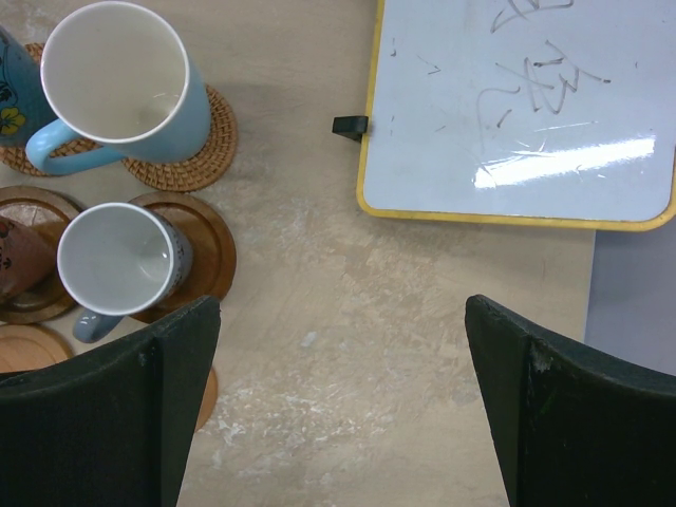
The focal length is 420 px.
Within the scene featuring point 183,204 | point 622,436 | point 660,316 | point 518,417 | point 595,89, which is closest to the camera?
point 622,436

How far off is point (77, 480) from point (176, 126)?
0.224m

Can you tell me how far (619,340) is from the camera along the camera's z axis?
0.378 metres

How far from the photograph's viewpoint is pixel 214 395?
344mm

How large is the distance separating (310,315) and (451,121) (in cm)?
19.1

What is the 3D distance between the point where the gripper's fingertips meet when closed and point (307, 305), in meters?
0.209

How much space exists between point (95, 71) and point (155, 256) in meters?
0.137

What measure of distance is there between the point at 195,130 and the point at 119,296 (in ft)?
0.405

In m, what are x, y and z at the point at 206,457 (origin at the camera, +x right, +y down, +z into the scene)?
(-0.117, 0.167, 0.346)

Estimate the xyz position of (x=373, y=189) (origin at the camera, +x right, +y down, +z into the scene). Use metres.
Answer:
(0.022, -0.055, 0.329)

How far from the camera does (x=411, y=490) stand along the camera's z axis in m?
0.362

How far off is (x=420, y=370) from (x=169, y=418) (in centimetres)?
28.5

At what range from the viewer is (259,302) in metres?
0.352

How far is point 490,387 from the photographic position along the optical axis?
12.4 cm

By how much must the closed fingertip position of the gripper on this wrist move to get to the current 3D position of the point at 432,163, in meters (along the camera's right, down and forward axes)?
(0.066, -0.087, 0.158)

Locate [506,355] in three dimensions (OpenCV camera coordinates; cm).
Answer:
(4.4, 2.6, 11.2)

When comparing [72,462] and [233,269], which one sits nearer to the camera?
[72,462]

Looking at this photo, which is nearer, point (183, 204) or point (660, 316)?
point (183, 204)

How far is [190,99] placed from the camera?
0.826 ft

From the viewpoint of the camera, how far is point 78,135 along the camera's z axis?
0.244 metres

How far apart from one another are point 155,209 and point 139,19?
143 millimetres

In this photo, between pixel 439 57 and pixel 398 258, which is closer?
pixel 439 57

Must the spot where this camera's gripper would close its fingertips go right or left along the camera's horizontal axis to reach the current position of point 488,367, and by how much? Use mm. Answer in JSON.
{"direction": "right", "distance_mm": 45}

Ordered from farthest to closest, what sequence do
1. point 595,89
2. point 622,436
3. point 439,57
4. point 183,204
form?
point 183,204
point 439,57
point 595,89
point 622,436

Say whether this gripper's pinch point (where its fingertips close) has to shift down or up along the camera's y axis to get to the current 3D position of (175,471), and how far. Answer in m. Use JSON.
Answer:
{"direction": "down", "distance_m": 0.042}

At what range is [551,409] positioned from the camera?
8.8 centimetres

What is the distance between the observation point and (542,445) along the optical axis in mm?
92
